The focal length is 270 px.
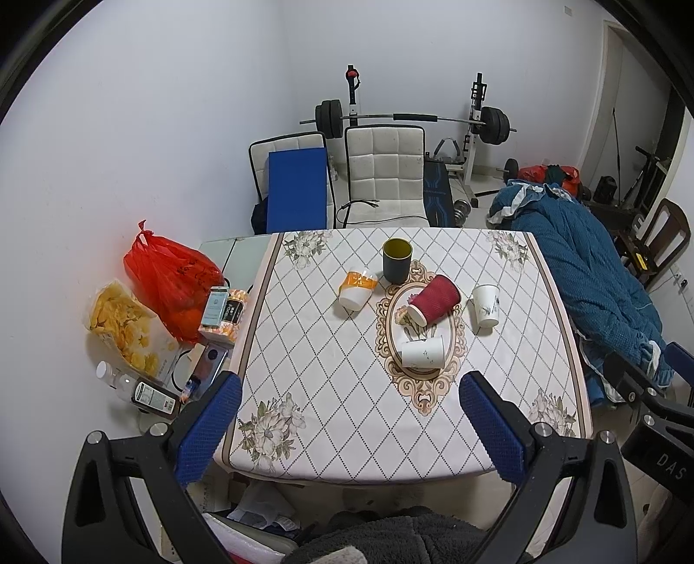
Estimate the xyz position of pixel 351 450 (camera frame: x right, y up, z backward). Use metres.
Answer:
(0.006, -0.310, -0.467)

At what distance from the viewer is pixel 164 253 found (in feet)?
1.793

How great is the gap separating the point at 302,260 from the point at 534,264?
28.76 inches

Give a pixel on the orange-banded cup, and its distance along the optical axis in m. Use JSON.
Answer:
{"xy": [357, 290], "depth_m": 0.616}

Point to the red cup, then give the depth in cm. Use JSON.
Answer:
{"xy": [435, 300], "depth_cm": 57.8}

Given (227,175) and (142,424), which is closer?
(142,424)

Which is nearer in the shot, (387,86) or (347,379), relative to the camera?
(347,379)

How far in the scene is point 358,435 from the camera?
1.592 ft

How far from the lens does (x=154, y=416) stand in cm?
51.2

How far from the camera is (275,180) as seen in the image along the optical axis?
1199mm

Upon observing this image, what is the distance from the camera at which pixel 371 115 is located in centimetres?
171.7

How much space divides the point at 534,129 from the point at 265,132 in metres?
2.420

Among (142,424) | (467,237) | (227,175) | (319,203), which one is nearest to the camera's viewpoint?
(142,424)

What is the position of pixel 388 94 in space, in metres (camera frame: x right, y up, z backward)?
(0.326, 1.641, -1.724)

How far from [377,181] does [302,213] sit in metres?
0.446

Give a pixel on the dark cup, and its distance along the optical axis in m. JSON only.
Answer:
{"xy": [397, 260], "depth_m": 0.608}

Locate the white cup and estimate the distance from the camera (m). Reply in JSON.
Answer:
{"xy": [422, 354], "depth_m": 0.515}

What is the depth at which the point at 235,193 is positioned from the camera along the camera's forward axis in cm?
110.8

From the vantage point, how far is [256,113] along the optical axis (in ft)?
3.832

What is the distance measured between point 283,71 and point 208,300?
5.901ft

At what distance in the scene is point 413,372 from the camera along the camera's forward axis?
553 mm
